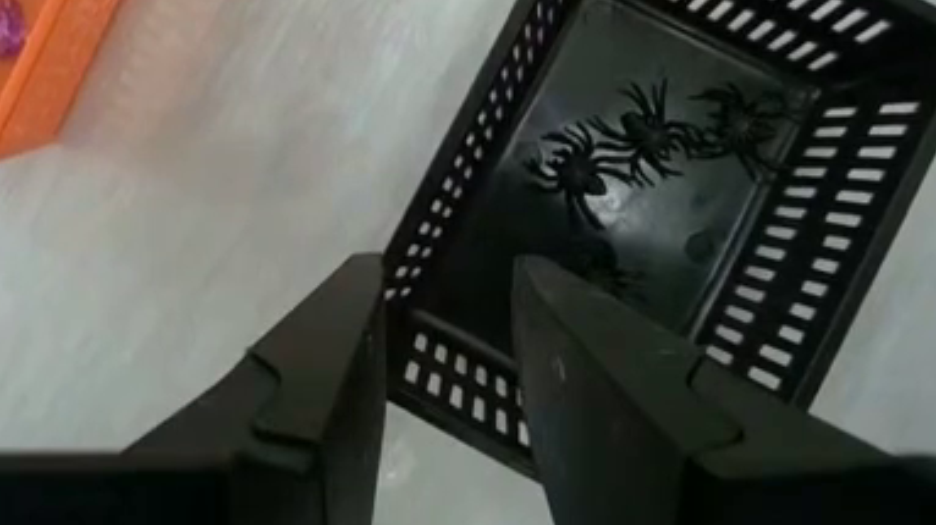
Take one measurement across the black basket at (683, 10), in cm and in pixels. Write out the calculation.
True span ≈ 11.2 cm
Edge pixels: (462, 106), (859, 305)
Span in the image = sqrt((859 - 462)^2 + (305 - 106)^2) = 444 px
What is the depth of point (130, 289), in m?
0.267
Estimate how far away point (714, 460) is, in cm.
5.7
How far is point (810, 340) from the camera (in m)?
0.201
